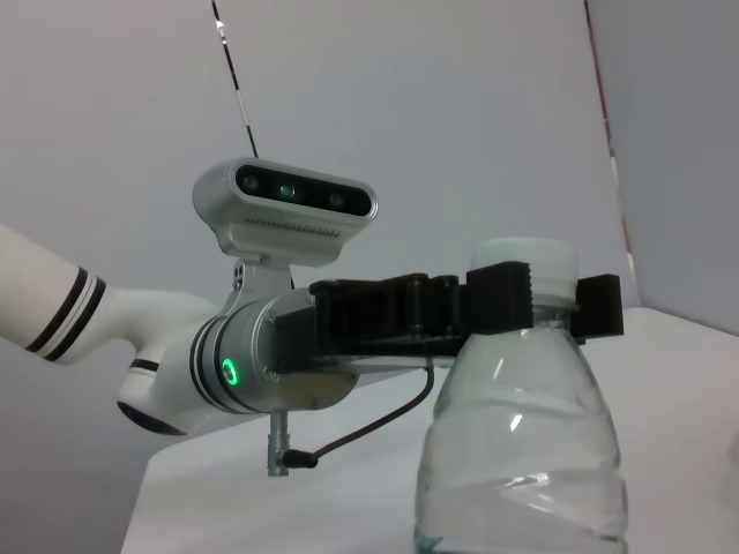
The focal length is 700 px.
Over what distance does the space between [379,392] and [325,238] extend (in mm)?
431

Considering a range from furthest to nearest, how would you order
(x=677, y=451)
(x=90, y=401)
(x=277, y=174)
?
(x=90, y=401)
(x=677, y=451)
(x=277, y=174)

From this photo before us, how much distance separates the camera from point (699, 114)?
65.7 centimetres

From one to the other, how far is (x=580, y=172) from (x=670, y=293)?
0.171 m

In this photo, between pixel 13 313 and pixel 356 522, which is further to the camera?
pixel 356 522

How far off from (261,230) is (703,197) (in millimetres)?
511

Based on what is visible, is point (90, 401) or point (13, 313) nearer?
point (13, 313)

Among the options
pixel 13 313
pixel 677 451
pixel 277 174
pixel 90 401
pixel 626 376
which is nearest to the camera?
pixel 277 174

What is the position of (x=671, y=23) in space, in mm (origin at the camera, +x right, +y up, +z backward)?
(273, 237, -656)

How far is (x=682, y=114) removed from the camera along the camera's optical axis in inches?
26.69

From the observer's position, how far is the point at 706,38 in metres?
0.617

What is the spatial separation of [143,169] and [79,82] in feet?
0.336

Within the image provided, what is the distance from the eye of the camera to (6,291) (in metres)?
0.387

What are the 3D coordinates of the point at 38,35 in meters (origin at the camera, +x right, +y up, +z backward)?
(-0.333, 0.240, -0.694)

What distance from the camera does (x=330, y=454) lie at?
643 mm

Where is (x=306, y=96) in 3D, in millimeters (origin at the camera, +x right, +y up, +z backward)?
(-76, 195, -747)

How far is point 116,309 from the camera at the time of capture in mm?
419

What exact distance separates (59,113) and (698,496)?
0.659 meters

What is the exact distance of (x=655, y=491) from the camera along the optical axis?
466 millimetres

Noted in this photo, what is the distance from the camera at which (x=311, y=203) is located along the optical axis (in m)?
0.339

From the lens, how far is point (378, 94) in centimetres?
76.0

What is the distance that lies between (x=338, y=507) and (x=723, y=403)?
316 millimetres

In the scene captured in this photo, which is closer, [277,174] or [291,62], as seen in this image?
[277,174]
